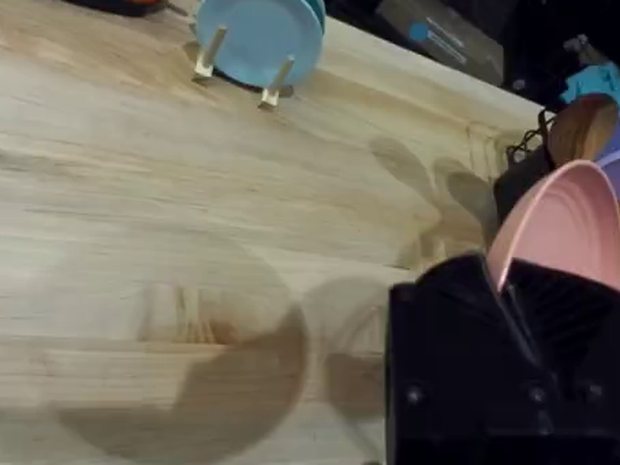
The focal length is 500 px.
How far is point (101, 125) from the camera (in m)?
0.42
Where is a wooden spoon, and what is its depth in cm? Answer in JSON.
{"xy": [583, 127], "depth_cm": 48.1}
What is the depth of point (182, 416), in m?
0.38
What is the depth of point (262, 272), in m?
0.45
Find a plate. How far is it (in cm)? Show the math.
Location: (265, 14)
Opposite edges: (197, 32), (321, 32)
Size in pixels = 321 - 197 = 124 px
Actual size ≈ 11.4 cm
Depth = focal length × actual size / size in pixels = 500 × 11.4 / 124 = 46.0 cm
